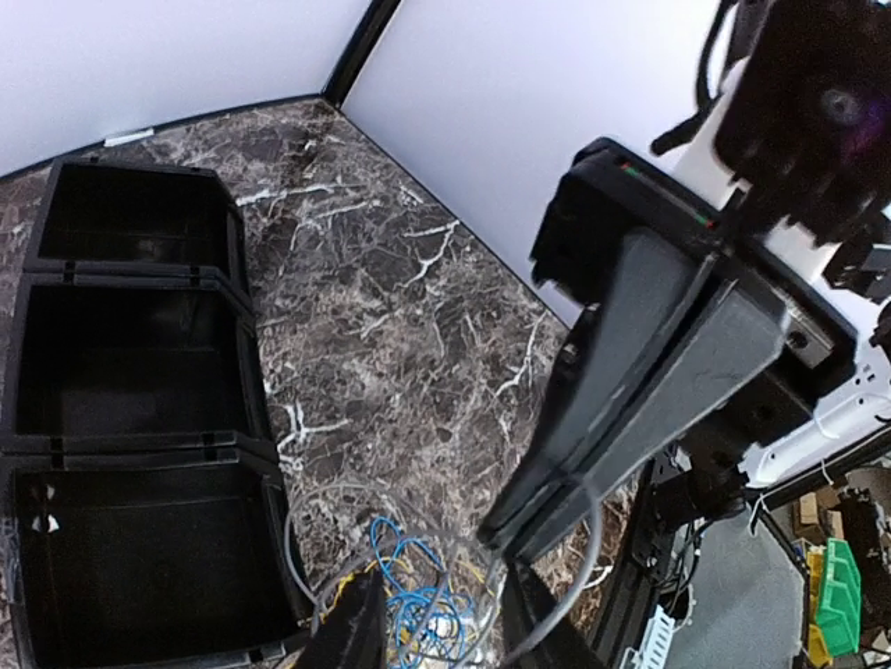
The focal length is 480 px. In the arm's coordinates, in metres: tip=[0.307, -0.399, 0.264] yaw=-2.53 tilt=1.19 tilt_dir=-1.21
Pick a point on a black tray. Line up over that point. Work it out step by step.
Black tray: pixel (119, 219)
Where the gripper would land: (254, 629)
Error right in the image ~ -0.194 m
Error up in the image ~ 0.286 m
Image right, in the arm's axes = (cos(yaw), sin(yaw)) = (cos(-2.53), sin(-2.53)) = (-0.819, -0.574)
Image up, in the arm's axes = (-sin(yaw), cos(yaw)) = (0.574, -0.819)
Move = error right * image right + error up * image up = -0.194 * (-0.819, -0.574) + 0.286 * (0.574, -0.819) = (0.323, -0.123) m
Goal = tip + move = (0.307, -0.399) + (0.323, -0.123) = (0.630, -0.522) m
Length of the move = sqrt(0.323**2 + (-0.123)**2) = 0.346 m
Lined up before moving (within 0.02 m)? 0.346 >= 0.02, so no
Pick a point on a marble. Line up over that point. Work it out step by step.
Marble: pixel (407, 349)
Where the gripper would land: (254, 629)
Error right in the image ~ 0.107 m
Error up in the image ~ 0.277 m
Image right, in the arm's axes = (cos(yaw), sin(yaw)) = (cos(-2.53), sin(-2.53)) = (-0.819, -0.574)
Image up, in the arm's axes = (-sin(yaw), cos(yaw)) = (0.574, -0.819)
Move = error right * image right + error up * image up = 0.107 * (-0.819, -0.574) + 0.277 * (0.574, -0.819) = (0.071, -0.288) m
Goal = tip + move = (0.307, -0.399) + (0.071, -0.288) = (0.378, -0.687) m
Length of the move = sqrt(0.071**2 + (-0.288)**2) = 0.297 m
Lined up before moving (within 0.02 m)? 0.297 >= 0.02, so no
